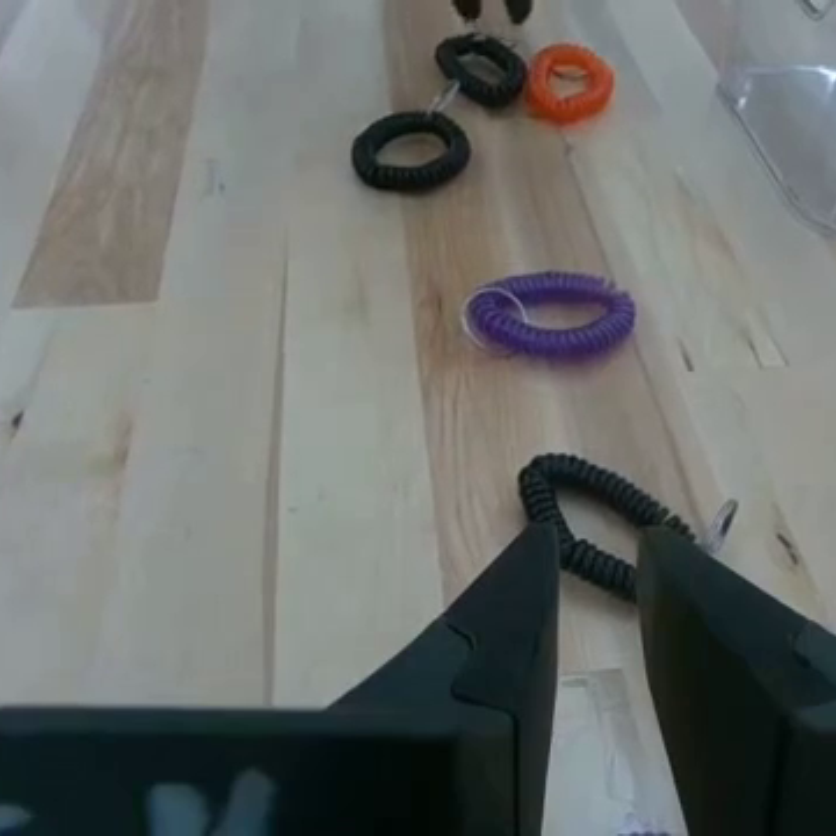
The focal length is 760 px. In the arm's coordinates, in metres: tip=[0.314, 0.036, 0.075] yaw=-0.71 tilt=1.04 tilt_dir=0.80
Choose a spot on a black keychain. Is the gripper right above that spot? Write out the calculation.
Black keychain: at (591, 516)
Where the gripper would land: (532, 741)
Error right in the image: about 0.017 m
Error up in the image: about 0.063 m
Image right, in the arm's axes = (cos(yaw), sin(yaw)) = (cos(-0.71), sin(-0.71)) = (0.758, -0.652)
Image up, in the arm's axes = (-sin(yaw), cos(yaw)) = (0.652, 0.758)
Move = error right * image right + error up * image up = 0.017 * (0.758, -0.652) + 0.063 * (0.652, 0.758) = (0.054, 0.037) m
New position = tip + move = (0.314, 0.036) + (0.054, 0.037) = (0.368, 0.073) m
Distance to move = sqrt(0.054^2 + 0.037^2) = 0.065 m
Lined up (within 0.02 m)? 0.065 >= 0.02, so no
